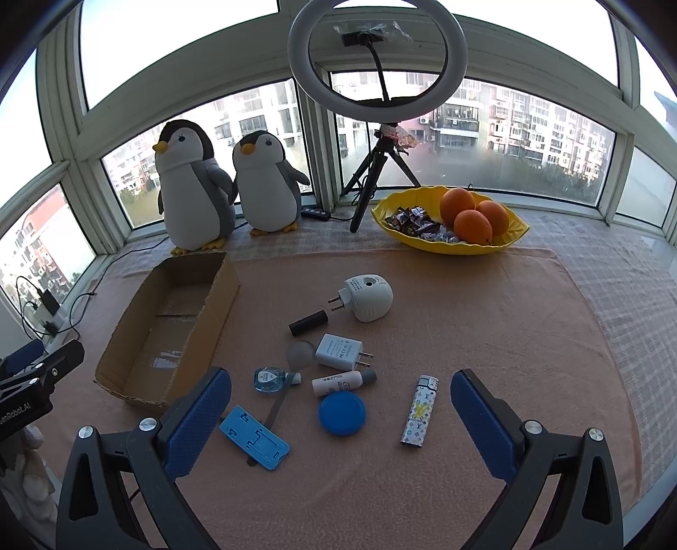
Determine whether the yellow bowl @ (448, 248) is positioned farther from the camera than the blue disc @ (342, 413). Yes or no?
yes
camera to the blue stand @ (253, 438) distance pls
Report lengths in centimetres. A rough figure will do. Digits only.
24
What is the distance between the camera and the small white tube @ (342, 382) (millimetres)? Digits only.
273
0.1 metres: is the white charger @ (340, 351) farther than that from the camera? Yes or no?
yes
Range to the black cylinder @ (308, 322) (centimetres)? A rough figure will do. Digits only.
34
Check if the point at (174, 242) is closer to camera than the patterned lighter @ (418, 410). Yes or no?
no
